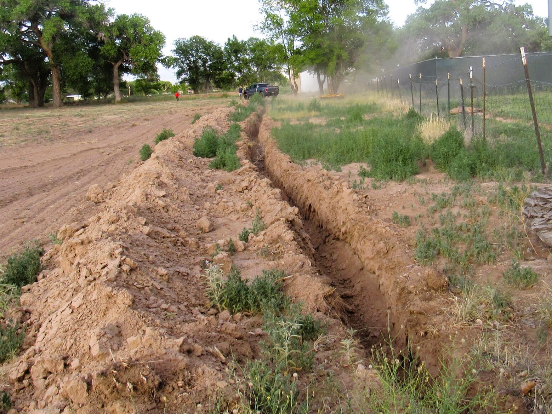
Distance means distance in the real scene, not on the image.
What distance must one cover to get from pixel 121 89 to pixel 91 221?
57.6 m

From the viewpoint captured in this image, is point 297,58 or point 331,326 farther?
point 297,58

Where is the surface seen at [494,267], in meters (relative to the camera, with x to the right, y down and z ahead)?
(1.95, 0.53, 5.52)

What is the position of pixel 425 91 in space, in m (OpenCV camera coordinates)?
(6.99, -5.40, 28.43)

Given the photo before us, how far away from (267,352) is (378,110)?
58.5 ft

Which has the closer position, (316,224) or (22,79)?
(316,224)

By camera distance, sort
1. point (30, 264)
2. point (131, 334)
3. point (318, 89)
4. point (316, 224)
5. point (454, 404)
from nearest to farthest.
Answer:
point (454, 404) < point (131, 334) < point (30, 264) < point (316, 224) < point (318, 89)

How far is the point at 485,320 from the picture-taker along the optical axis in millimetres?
4483

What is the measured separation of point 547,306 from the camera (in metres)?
4.45

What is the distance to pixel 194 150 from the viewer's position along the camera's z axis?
12952 millimetres

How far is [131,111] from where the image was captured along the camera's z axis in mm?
35987

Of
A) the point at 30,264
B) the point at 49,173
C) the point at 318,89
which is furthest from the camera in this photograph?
the point at 318,89

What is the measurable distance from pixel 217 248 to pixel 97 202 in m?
3.39

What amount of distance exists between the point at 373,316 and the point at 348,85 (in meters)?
43.6

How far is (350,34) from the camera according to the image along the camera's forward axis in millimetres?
41688

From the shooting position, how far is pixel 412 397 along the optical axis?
10.9 ft

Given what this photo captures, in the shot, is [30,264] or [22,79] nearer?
[30,264]

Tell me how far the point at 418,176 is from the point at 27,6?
42082 millimetres

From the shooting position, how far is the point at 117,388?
3.39 m

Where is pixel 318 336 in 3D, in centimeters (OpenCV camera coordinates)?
(31, 91, 446)

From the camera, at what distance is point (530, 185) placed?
777cm

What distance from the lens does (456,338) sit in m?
4.30

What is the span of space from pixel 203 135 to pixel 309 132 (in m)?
2.84
